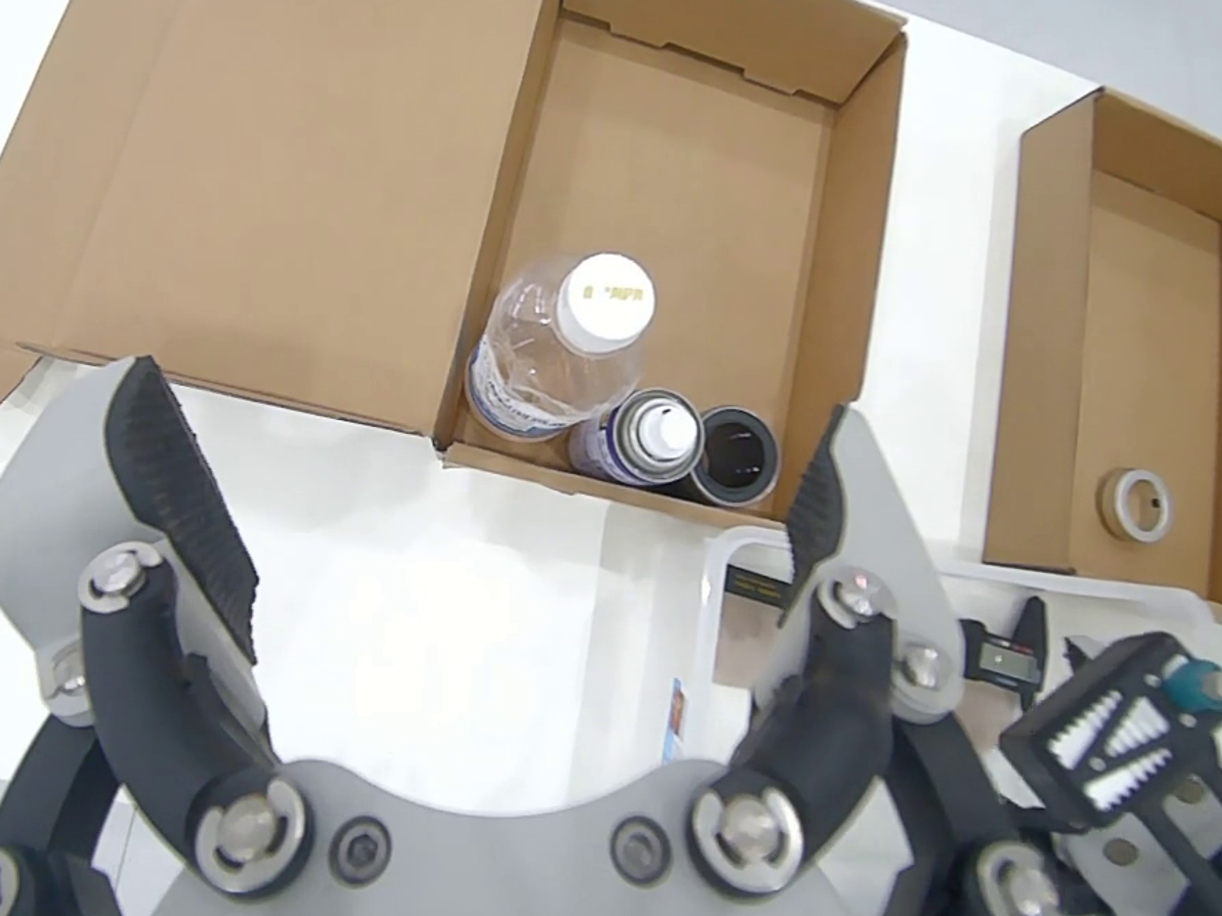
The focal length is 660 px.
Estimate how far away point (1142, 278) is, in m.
0.47
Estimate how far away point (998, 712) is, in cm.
40.5
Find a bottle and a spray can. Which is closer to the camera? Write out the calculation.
Bottle: at (549, 367), depth ≈ 25.9 cm
Spray can: at (646, 442), depth ≈ 29.9 cm
Depths: 25.9 < 29.9
Answer: bottle
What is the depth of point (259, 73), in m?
0.36
